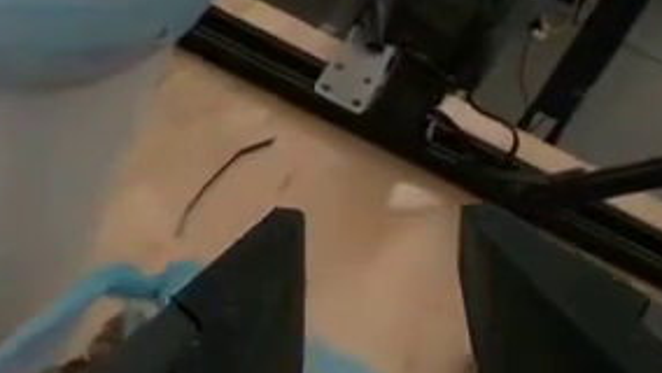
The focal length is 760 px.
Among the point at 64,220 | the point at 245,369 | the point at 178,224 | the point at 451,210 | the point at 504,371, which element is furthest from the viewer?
the point at 451,210

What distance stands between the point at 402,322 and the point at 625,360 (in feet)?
1.48

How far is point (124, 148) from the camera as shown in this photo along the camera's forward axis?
35.4 cm

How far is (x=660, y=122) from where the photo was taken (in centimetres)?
354.7

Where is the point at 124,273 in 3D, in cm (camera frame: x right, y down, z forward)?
(-8.9, 3.7, 32.9)

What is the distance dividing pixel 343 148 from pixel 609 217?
25.6cm

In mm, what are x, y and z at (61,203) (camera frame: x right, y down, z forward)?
(-116, 7, 325)

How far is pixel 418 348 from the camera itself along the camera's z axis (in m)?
0.50

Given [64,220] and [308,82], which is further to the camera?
[308,82]

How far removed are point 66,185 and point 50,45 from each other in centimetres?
9.4

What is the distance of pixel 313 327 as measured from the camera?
18.75 inches

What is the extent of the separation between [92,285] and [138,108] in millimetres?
82

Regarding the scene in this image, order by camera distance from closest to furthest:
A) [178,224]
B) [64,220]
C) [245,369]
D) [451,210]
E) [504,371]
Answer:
[245,369]
[504,371]
[64,220]
[178,224]
[451,210]

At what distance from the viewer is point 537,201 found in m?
0.67

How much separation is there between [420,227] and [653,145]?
3003 mm

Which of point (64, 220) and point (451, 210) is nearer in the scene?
point (64, 220)

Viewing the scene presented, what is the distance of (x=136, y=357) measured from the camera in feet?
0.21

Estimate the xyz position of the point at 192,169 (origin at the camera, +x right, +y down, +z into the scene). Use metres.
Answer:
(-0.102, -0.013, 0.553)

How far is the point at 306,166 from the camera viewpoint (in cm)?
61.5

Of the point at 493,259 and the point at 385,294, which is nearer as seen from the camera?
the point at 493,259

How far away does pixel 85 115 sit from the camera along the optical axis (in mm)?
293

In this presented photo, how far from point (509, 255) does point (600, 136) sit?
10.681 feet

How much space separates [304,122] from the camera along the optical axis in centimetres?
66.8
